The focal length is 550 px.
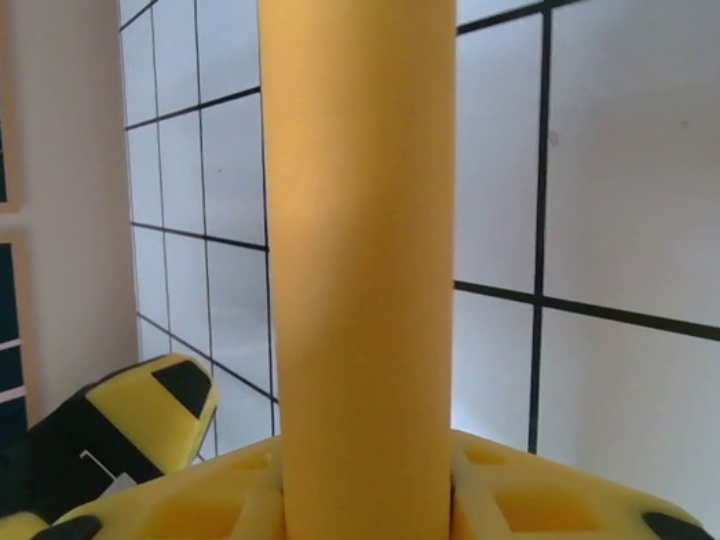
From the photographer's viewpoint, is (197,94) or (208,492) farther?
(197,94)

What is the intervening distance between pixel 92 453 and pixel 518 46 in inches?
9.73

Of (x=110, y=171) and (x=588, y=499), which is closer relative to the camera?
(x=588, y=499)

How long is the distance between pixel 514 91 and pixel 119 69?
0.530 meters

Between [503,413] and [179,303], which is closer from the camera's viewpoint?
[503,413]

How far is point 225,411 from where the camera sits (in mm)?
433

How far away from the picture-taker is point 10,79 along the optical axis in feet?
1.770

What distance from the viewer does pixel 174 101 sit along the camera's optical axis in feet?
1.480

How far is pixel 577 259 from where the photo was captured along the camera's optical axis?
0.181 meters

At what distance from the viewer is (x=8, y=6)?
532mm

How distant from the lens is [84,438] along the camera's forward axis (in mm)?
245

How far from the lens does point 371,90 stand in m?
0.042

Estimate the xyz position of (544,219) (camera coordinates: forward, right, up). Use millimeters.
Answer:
(189, 64, 18)

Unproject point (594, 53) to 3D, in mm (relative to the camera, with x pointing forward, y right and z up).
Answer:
(168, 73, 68)

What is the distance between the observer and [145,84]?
50.8 centimetres

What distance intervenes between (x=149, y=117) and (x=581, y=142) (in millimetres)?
440

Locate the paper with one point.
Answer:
(357, 197)

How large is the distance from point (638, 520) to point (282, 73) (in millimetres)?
61
